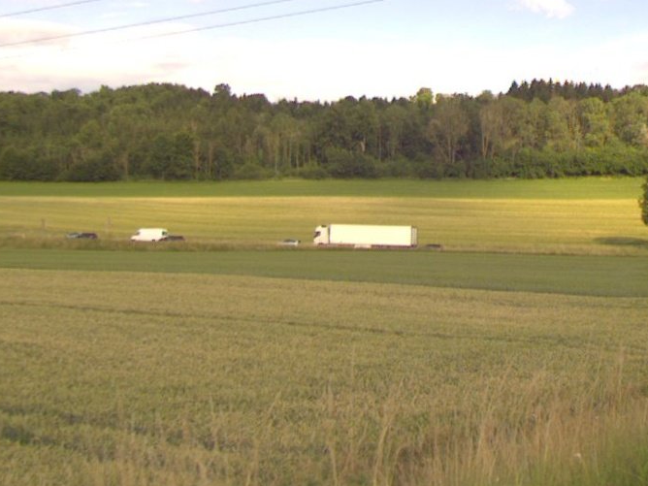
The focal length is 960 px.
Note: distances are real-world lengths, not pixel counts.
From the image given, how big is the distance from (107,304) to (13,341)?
16.0 metres

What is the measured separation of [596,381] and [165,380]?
12222 mm

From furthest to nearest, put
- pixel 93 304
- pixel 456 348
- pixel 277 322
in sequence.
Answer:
pixel 93 304
pixel 277 322
pixel 456 348

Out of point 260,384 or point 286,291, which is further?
point 286,291

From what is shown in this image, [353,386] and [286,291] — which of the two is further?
[286,291]

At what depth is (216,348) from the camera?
33.0m

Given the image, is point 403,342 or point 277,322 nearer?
point 403,342

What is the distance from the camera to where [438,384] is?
27106 mm

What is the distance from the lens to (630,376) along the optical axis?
2841cm

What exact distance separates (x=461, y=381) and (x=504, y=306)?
1153 inches

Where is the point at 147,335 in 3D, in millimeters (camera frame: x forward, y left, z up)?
(35809, 6334, -3222)

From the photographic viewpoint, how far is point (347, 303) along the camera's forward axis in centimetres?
5318

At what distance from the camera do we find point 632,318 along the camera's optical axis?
47596 mm

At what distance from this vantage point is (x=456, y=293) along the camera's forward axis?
6101 cm

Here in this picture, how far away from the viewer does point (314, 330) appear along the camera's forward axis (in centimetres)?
3768

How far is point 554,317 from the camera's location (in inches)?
1897

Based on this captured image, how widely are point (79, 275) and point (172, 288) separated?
17.0 m

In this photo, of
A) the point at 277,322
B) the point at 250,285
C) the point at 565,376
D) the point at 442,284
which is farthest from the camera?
the point at 442,284

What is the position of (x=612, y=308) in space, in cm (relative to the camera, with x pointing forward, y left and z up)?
(5393, -1652, -364)

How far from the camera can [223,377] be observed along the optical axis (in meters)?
27.5

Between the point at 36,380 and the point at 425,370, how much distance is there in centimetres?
1106

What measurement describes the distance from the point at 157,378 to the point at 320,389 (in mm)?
4543

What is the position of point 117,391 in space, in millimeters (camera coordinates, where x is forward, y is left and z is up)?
(24664, 5078, -3549)
